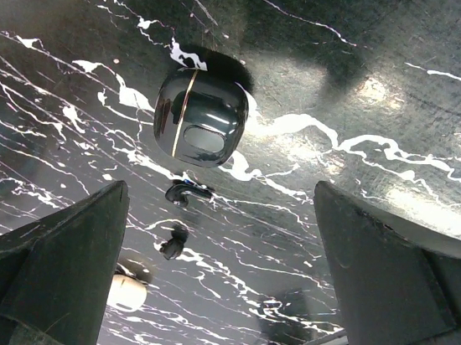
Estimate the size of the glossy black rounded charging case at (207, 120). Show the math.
Actual size ≈ 4.4 cm
Opposite edges: (156, 103), (242, 132)
Size in pixels = √((242 - 156)² + (132 - 103)²) = 91 px
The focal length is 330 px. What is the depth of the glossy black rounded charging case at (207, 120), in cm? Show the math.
Distance = focal length × actual size / size in pixels = 330 × 4.4 / 91 = 16.0 cm
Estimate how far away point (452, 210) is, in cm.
18.6
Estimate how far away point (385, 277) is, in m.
0.08
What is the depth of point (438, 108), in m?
0.15
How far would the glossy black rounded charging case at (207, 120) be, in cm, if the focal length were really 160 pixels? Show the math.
Distance = focal length × actual size / size in pixels = 160 × 4.4 / 91 = 7.7 cm
